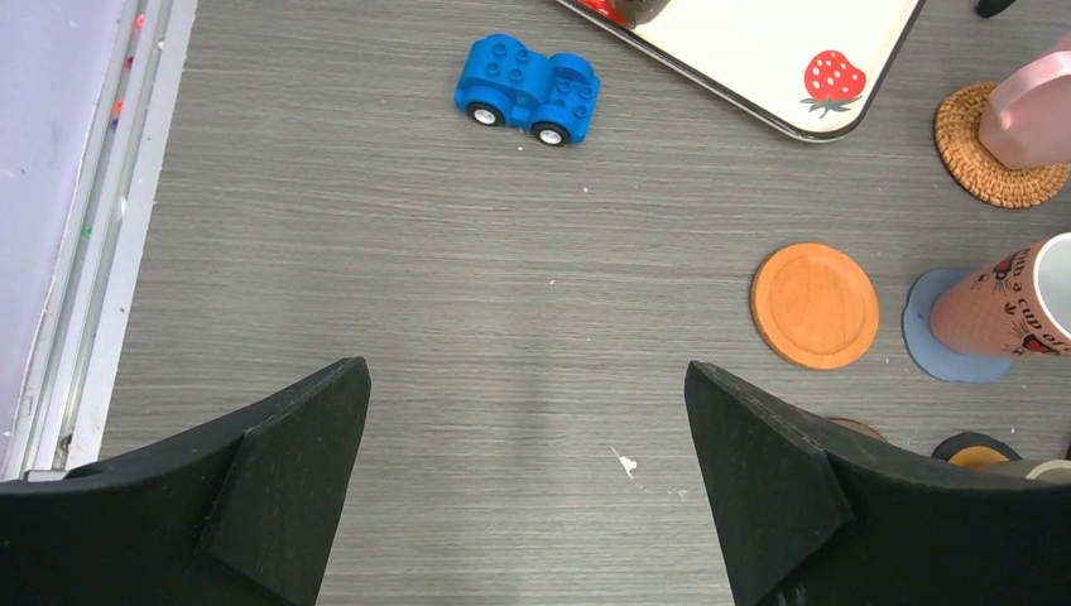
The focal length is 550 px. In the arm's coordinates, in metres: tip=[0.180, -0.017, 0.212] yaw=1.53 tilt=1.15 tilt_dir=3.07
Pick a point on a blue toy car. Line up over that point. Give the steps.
Blue toy car: pixel (526, 91)
Spot straight below the gripper: (504, 420)
Offset right in the image ≈ 0.009 m
Offset up in the image ≈ 0.211 m
Image right, in the arm's axes = (cos(yaw), sin(yaw)) = (cos(1.53), sin(1.53)) = (0.041, 0.999)
Image up, in the arm's axes = (-sin(yaw), cos(yaw)) = (-0.999, 0.041)
Move = offset right × image right + offset up × image up = 0.009 × (0.041, 0.999) + 0.211 × (-0.999, 0.041) = (-0.210, 0.018) m
Target = tip + move = (0.180, -0.017) + (-0.210, 0.018) = (-0.030, 0.001) m
Length of the move = √((-0.210)² + 0.018²) = 0.211 m
Already lined up (within 0.02 m)? 0.211 ≥ 0.02, so no
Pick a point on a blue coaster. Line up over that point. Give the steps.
Blue coaster: pixel (954, 366)
Spot straight below the gripper: (504, 420)
Offset right in the image ≈ 0.311 m
Offset up in the image ≈ 0.037 m
Image right, in the arm's axes = (cos(yaw), sin(yaw)) = (cos(1.53), sin(1.53)) = (0.041, 0.999)
Image up, in the arm's axes = (-sin(yaw), cos(yaw)) = (-0.999, 0.041)
Move = offset right × image right + offset up × image up = 0.311 × (0.041, 0.999) + 0.037 × (-0.999, 0.041) = (-0.024, 0.312) m
Target = tip + move = (0.180, -0.017) + (-0.024, 0.312) = (0.156, 0.295) m
Length of the move = √((-0.024)² + 0.312²) = 0.313 m
Already lined up (within 0.02 m)? 0.313 ≥ 0.02, so no
